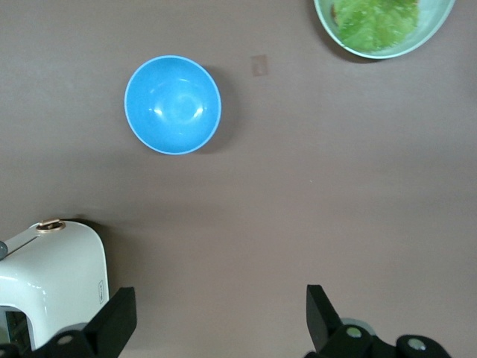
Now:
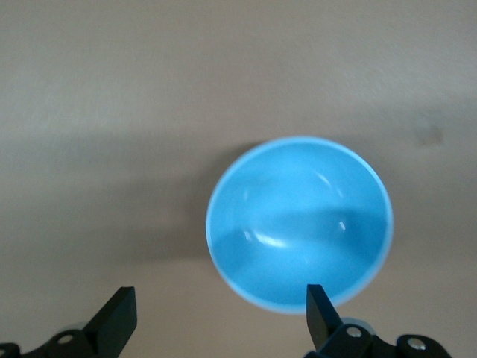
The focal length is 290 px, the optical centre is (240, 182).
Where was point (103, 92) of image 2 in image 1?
[75, 29]
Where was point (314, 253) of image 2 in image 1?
[192, 130]
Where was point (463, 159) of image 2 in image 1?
[280, 81]
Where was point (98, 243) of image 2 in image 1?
[69, 123]
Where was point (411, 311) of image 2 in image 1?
[256, 176]
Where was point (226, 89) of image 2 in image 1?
[145, 32]
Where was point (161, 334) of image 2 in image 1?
[106, 186]
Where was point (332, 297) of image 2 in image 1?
[194, 147]
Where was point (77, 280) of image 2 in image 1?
[55, 147]
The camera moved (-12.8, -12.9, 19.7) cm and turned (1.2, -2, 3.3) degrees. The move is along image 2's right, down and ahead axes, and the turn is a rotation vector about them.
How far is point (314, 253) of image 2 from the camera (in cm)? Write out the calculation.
In image 1: (192, 130)
Lens distortion: small
Without the rotation = (192, 130) rotated by (-1.2, 2, -3.3) degrees = (200, 139)
Disparity in x = 200 - 314 = -114 px
Pixels from centre = 200 - 240 = -40 px
Depth = (focal length * move right - pixels from centre * move ahead) / disparity = (290 * (-12.8) - (-40) * 19.7) / (-114) = (-3712 - (-788)) / (-114) = -2924 / (-114) = 25.6 cm
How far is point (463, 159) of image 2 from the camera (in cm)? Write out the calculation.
In image 1: (280, 81)
Lens distortion: small
Without the rotation = (280, 81) rotated by (-1.2, 2, -3.3) degrees = (284, 85)
Disparity in x = 284 - 463 = -179 px
Pixels from centre = 284 - 240 = 44 px
Depth = (focal length * move right - pixels from centre * move ahead) / disparity = (290 * (-12.8) - 44 * 19.7) / (-179) = (-3712 - 866.8) / (-179) = -4578.8 / (-179) = 25.6 cm
